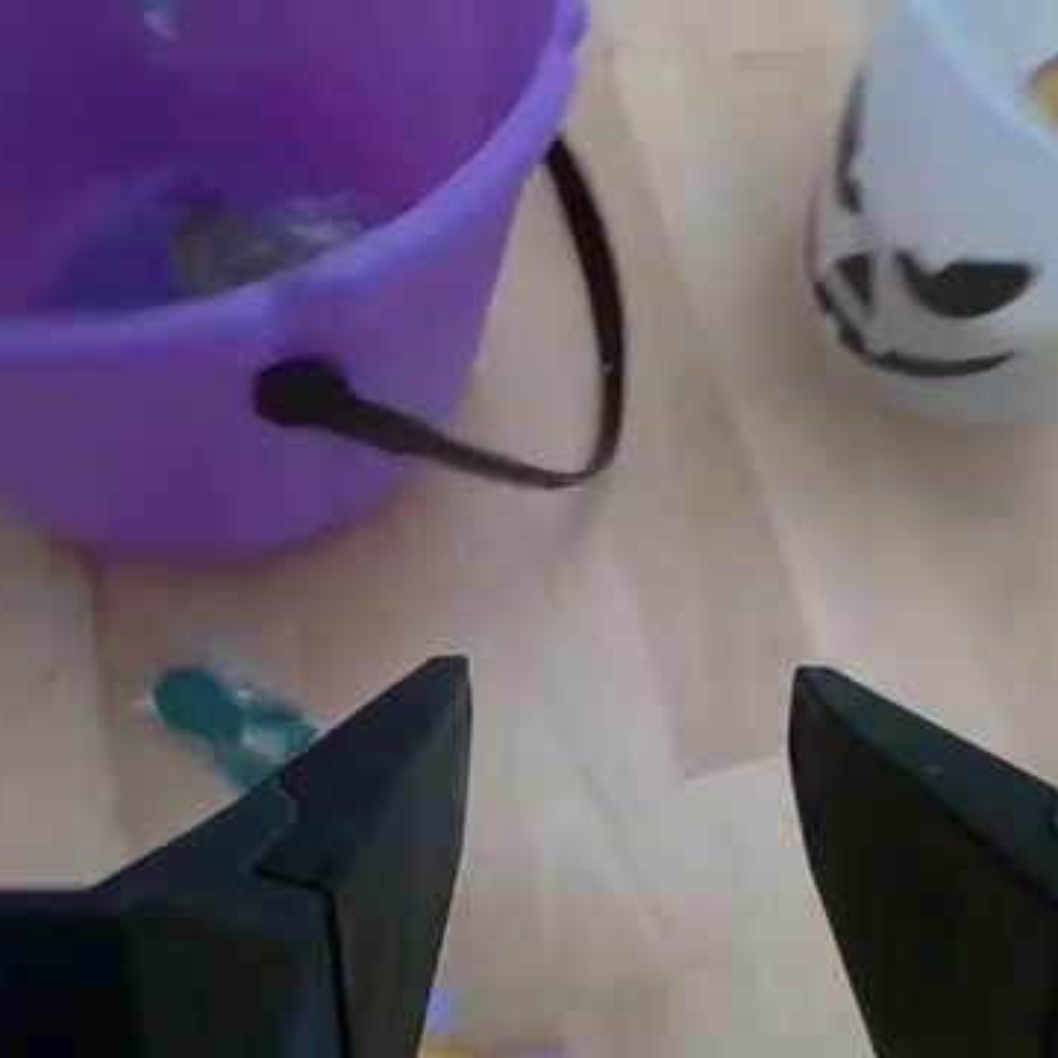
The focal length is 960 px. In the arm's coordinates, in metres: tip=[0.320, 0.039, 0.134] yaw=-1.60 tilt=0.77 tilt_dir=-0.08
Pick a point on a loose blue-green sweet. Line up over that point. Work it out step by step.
Loose blue-green sweet: at (216, 715)
Where the gripper would land: (559, 834)
Gap right in the picture ≈ -0.089 m
Gap up in the picture ≈ 0.026 m
Picture right, in the arm's axes = (cos(yaw), sin(yaw)) = (cos(-1.60), sin(-1.60)) = (-0.029, -1.000)
Picture up, in the arm's axes = (-sin(yaw), cos(yaw)) = (1.000, -0.029)
Move = gap right * picture right + gap up * picture up = -0.089 * (-0.029, -1.000) + 0.026 * (1.000, -0.029) = (0.029, 0.088) m
Goal = tip + move = (0.320, 0.039) + (0.029, 0.088) = (0.349, 0.127) m
Length of the move = sqrt(0.029^2 + 0.088^2) = 0.093 m
Lined up already (within 0.02 m)? 0.093 >= 0.02, so no
